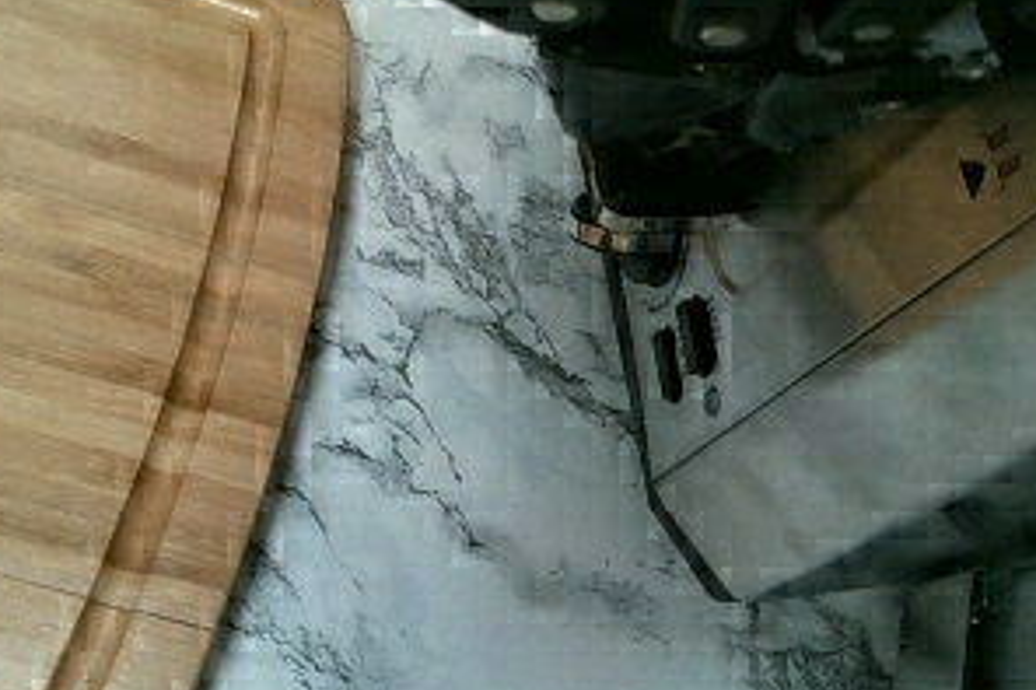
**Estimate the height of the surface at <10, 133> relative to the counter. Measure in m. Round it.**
Measured up from the counter, the surface at <10, 133> is at 0.02 metres.

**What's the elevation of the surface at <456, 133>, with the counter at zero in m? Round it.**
Relative to the counter, the height of the surface at <456, 133> is 0.00 metres.

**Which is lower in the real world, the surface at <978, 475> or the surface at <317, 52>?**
The one that's lower is the surface at <317, 52>.

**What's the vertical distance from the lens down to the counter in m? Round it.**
The lens's height over the counter is 0.25 metres.

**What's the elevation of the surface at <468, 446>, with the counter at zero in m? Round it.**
The surface at <468, 446> is 0.00 metres above the counter.

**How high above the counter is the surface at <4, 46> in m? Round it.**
The surface at <4, 46> is 0.02 metres above the counter.

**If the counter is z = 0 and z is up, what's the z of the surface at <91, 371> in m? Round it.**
Measured up from the counter, the surface at <91, 371> is at 0.02 metres.

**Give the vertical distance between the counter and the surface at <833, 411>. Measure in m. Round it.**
The surface at <833, 411> is 0.10 metres above the counter.

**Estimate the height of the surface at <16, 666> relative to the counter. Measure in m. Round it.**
The surface at <16, 666> is 0.02 metres above the counter.

